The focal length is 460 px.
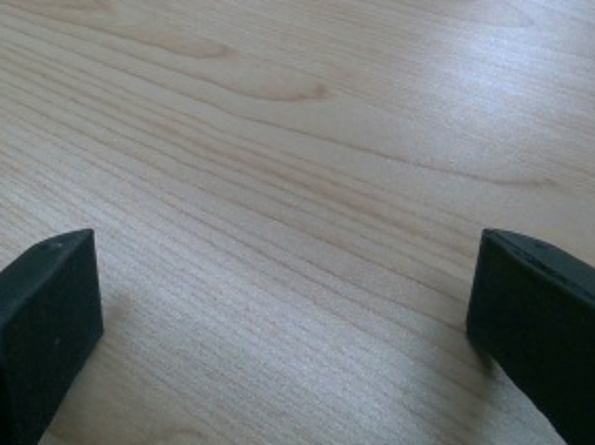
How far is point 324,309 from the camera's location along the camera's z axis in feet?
0.339

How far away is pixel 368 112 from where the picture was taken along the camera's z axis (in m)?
0.133

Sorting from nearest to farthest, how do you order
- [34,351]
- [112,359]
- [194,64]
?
[34,351] < [112,359] < [194,64]

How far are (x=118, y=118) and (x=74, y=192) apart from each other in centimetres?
2.6

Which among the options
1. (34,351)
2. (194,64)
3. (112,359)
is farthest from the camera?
(194,64)

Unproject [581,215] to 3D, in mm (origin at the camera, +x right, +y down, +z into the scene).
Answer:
(70, -2, 122)

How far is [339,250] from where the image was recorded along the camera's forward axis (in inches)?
4.36

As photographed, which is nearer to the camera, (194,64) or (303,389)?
(303,389)

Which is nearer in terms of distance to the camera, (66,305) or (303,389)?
(66,305)

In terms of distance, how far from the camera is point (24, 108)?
0.123 metres

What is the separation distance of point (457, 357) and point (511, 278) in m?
0.029

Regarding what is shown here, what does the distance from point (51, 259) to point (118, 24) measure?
103 millimetres

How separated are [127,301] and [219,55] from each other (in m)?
0.081

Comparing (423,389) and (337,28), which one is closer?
(423,389)

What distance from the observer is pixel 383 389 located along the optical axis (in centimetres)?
9.6

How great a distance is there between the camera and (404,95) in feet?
0.450

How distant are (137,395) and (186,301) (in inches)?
0.87

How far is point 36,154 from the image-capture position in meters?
0.116

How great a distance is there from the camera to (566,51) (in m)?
0.152

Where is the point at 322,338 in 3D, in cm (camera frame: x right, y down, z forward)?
(0.5, 2.5, 10.0)

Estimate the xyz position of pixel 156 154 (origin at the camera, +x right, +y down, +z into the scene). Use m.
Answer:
(-0.038, -0.018, 0.119)

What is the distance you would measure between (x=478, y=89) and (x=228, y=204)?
8.3 centimetres

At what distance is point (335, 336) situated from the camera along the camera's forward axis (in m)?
0.101
